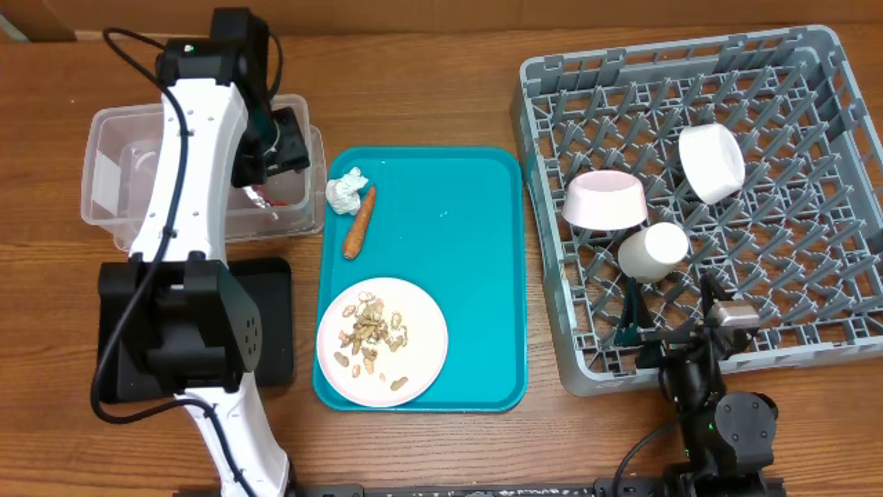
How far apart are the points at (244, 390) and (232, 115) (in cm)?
24.4
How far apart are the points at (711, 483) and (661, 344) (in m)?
0.147
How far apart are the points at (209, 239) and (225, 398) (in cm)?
15.0
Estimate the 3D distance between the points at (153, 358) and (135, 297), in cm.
6.9
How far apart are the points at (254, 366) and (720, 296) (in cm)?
52.2
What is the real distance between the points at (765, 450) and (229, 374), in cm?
48.3
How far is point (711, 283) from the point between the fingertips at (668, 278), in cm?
4.9
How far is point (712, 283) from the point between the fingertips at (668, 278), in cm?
5.0
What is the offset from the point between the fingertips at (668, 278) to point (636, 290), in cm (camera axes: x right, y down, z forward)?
-4.7, 1.3, -2.8
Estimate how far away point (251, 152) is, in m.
0.703
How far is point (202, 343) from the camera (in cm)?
51.1
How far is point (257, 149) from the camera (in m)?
0.700
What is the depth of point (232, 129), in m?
0.559
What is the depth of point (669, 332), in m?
0.686
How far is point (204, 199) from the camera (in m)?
0.505
